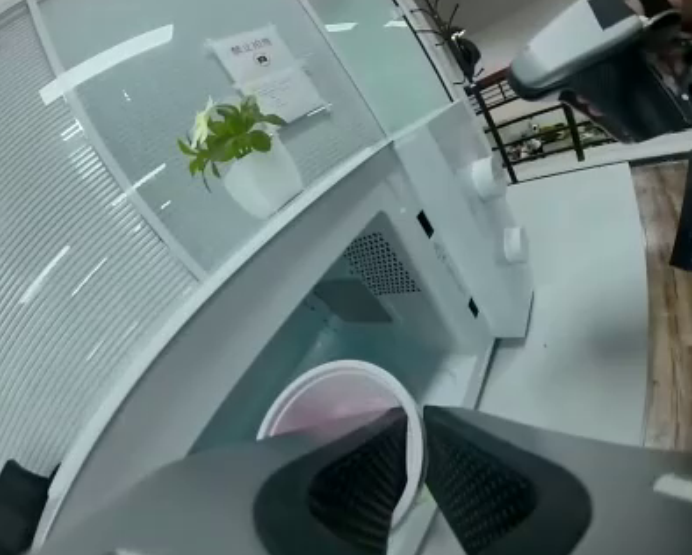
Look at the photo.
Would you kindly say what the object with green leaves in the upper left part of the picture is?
It is a plant in a white pot.

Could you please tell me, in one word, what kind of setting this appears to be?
Office

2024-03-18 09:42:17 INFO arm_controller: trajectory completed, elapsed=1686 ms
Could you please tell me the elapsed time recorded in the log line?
1686 ms

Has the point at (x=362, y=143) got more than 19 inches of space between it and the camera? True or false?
True.

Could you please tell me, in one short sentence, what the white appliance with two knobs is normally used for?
It is normally used for heating food and drinks.

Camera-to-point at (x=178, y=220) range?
Around 32.6 inches.

